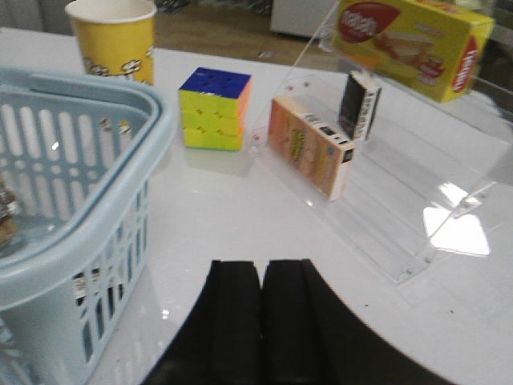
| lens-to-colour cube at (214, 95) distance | 22 inches |
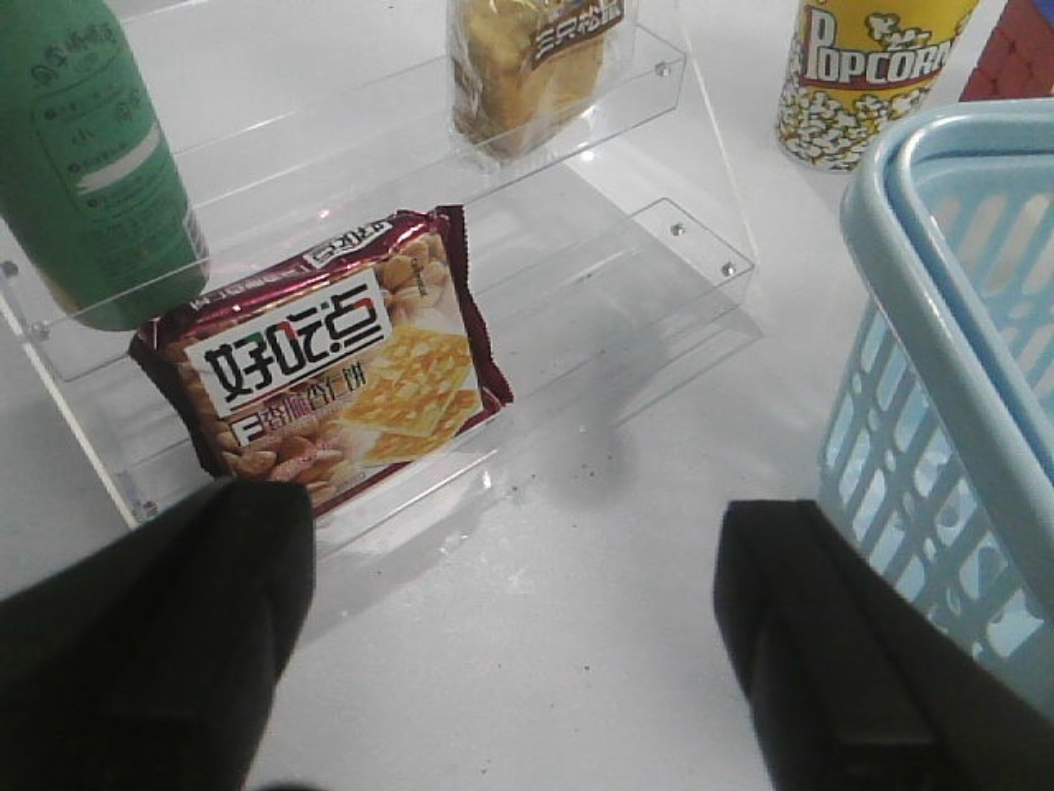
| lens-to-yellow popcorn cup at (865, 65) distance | 20 inches |
